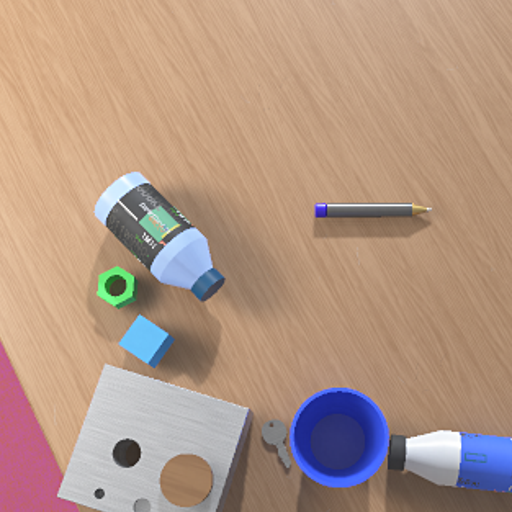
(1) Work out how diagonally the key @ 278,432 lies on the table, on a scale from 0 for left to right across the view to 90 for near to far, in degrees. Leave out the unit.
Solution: 69
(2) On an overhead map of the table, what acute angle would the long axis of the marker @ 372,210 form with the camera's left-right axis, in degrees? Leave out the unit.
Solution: 1
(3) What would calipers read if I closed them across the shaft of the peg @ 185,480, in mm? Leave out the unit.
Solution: 43
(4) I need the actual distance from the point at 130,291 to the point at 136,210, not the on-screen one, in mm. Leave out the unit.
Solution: 77
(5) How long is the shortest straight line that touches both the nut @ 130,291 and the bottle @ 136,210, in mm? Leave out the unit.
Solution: 15
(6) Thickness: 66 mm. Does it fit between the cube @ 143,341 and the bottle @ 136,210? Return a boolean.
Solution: False
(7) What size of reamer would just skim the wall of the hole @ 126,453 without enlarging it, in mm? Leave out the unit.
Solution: 24
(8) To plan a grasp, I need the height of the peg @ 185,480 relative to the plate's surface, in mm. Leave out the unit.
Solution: 9
